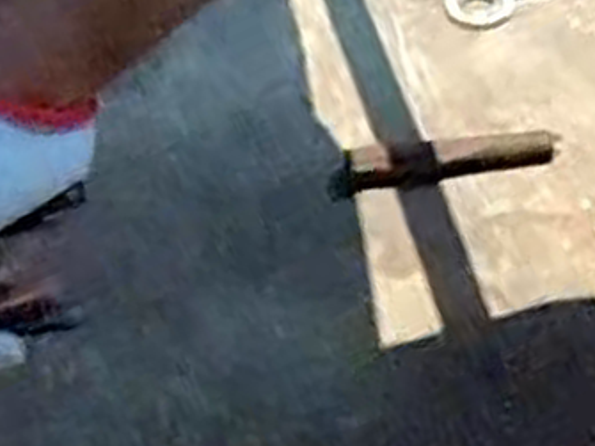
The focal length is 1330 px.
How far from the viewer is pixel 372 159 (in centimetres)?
62.8

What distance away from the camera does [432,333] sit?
1.853 ft

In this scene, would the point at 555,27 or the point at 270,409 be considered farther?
the point at 555,27

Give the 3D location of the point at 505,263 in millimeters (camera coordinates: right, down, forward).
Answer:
(93, 18, 590)

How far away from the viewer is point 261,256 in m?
0.610

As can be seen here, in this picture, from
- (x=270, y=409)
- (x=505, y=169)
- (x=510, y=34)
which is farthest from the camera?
(x=510, y=34)

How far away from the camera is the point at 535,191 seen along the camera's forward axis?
0.617 metres

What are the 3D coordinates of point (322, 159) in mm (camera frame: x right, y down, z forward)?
(12, -31, 655)

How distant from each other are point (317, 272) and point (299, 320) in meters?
0.029

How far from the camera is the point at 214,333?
0.579 metres

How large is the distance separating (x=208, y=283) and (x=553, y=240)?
0.156m

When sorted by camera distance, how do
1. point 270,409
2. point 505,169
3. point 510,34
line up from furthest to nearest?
1. point 510,34
2. point 505,169
3. point 270,409

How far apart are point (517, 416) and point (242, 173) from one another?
192mm

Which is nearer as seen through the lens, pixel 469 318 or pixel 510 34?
pixel 469 318

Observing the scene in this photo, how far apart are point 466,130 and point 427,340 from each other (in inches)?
5.07

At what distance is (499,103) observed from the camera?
65.7 cm

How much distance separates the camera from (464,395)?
1.774 ft

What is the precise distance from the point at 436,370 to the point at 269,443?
0.075m

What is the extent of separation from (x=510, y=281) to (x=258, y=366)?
4.59 inches

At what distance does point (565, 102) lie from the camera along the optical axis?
2.152ft

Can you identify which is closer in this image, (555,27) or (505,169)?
(505,169)

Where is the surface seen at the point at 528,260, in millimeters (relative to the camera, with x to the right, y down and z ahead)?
(103, 17, 589)

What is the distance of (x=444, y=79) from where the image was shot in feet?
2.216
